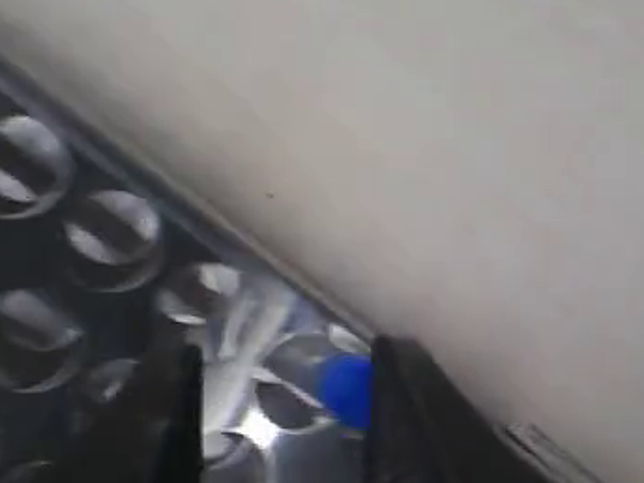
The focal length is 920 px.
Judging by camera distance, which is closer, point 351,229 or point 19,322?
point 19,322

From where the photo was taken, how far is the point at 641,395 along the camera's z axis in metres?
0.318

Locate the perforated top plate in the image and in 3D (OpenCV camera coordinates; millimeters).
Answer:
(81, 176), at (-50, -13, 190)

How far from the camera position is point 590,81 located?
30.4 cm

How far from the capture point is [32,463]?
0.643ft

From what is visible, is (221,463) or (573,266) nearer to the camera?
(221,463)

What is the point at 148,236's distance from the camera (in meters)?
0.194

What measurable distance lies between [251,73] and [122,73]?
3.9 cm

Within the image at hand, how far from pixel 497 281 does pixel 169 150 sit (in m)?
0.114

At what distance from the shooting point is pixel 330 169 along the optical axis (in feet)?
0.953

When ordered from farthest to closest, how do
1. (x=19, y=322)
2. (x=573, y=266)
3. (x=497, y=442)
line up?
(x=573, y=266) > (x=19, y=322) > (x=497, y=442)

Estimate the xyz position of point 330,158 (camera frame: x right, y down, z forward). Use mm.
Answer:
(3, -26, 290)

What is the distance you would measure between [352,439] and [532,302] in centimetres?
12.0

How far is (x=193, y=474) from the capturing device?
0.113 meters

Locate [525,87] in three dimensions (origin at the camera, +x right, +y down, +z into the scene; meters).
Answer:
(0.066, -0.050, 0.300)

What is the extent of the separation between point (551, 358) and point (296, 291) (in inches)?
5.47

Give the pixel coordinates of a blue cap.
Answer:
[347, 392]

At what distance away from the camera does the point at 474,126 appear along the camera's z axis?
0.298 metres

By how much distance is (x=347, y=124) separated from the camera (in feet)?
0.951
